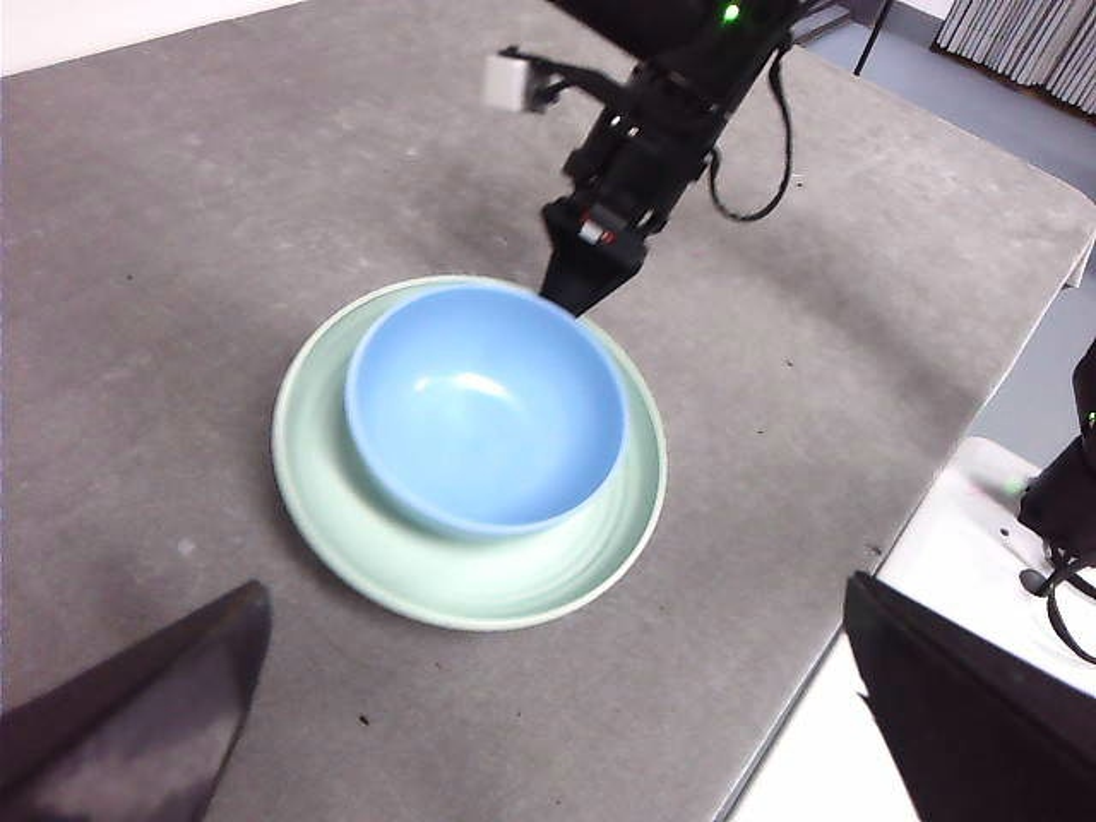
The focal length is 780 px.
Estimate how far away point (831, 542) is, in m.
0.491
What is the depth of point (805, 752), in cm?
39.9
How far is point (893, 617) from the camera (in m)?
0.104
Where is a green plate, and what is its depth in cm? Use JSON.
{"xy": [439, 581], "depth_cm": 39.6}
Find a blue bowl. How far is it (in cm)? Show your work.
Position in the image: (485, 398)
Edge pixels: (428, 293), (544, 526)
Size in pixels = √((544 − 428)² + (526 − 293)²) = 260 px
Real size ≈ 14.5 cm
Depth = focal length × real size ÷ size in pixels = 780 × 14.5 ÷ 260 = 43.5 cm
